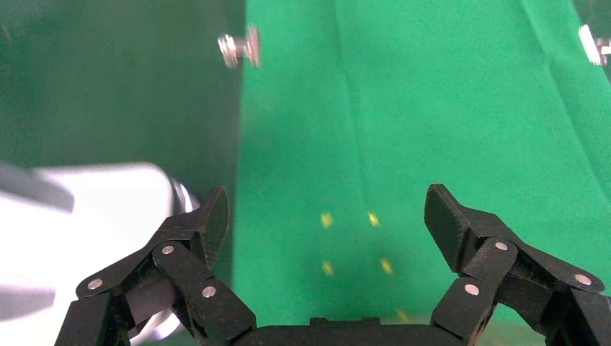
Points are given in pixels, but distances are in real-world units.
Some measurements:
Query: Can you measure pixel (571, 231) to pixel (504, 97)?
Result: Around 8.1in, point to point.
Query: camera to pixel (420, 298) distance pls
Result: About 15.4in from the camera.
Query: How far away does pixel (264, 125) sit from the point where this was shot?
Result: About 19.3in from the camera.
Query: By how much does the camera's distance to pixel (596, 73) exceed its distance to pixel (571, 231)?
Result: About 2.7in further away.
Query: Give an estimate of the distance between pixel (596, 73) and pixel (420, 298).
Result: Roughly 17.1in in a straight line.
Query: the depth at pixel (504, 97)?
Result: Maybe 18.5in.
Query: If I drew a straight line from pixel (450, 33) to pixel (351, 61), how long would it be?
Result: The distance is about 6.8in.
